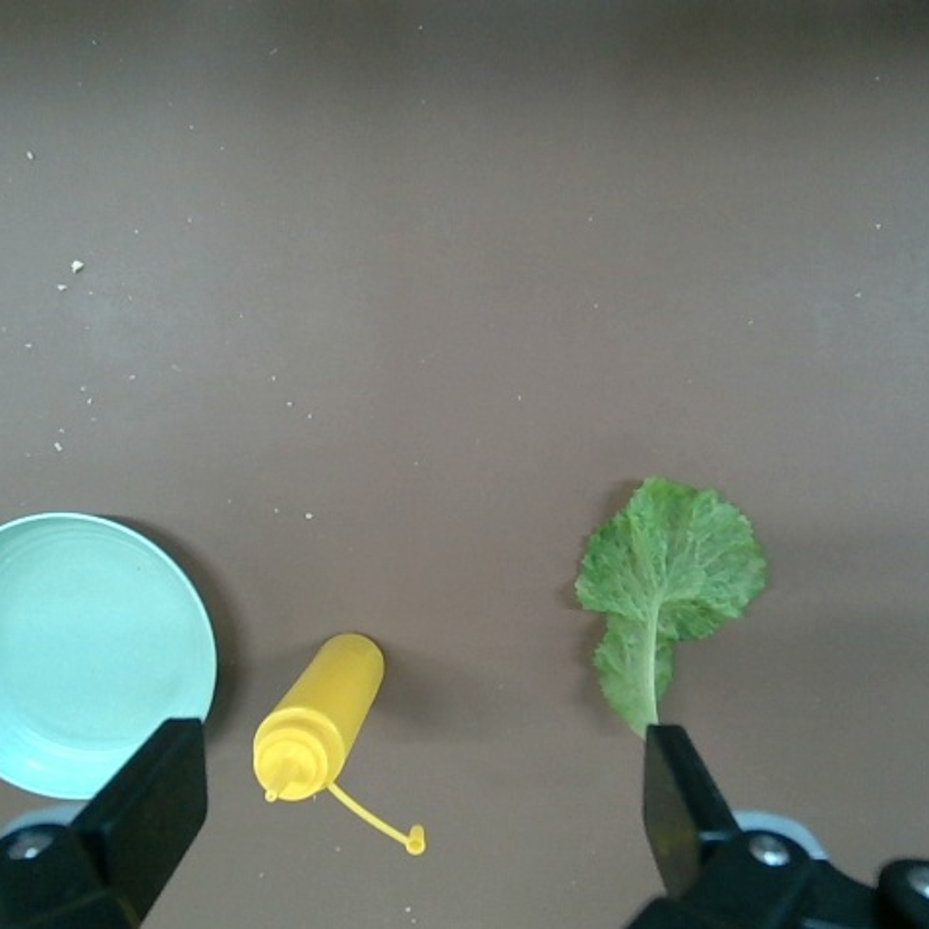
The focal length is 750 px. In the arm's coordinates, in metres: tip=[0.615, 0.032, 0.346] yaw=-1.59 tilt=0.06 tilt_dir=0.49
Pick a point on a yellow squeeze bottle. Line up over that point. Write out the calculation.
Yellow squeeze bottle: at (302, 744)
Spot straight below the gripper: (477, 525)
Gap right in the picture: about -0.083 m
Gap up in the picture: about -0.090 m
Picture right, in the arm's axes = (cos(yaw), sin(yaw)) = (cos(-1.59), sin(-1.59)) = (-0.019, -1.000)
Picture up, in the arm's axes = (-sin(yaw), cos(yaw)) = (1.000, -0.019)
Move = gap right * picture right + gap up * picture up = -0.083 * (-0.019, -1.000) + (-0.090) * (1.000, -0.019) = (-0.088, 0.085) m
Goal = tip + move = (0.615, 0.032) + (-0.088, 0.085) = (0.527, 0.117) m
Length of the move = sqrt((-0.088)^2 + 0.085^2) = 0.122 m
Lined up to begin with (within 0.02 m)? 0.122 >= 0.02, so no
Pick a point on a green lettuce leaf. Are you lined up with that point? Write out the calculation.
Green lettuce leaf: at (676, 566)
Spot straight below the gripper: (477, 525)
Gap right in the picture: about 0.132 m
Gap up in the picture: about -0.025 m
Picture right, in the arm's axes = (cos(yaw), sin(yaw)) = (cos(-1.59), sin(-1.59)) = (-0.019, -1.000)
Picture up, in the arm's axes = (-sin(yaw), cos(yaw)) = (1.000, -0.019)
Move = gap right * picture right + gap up * picture up = 0.132 * (-0.019, -1.000) + (-0.025) * (1.000, -0.019) = (-0.028, -0.132) m
Goal = tip + move = (0.615, 0.032) + (-0.028, -0.132) = (0.587, -0.100) m
Length of the move = sqrt((-0.028)^2 + (-0.132)^2) = 0.135 m
Lined up (within 0.02 m)? 0.135 >= 0.02, so no
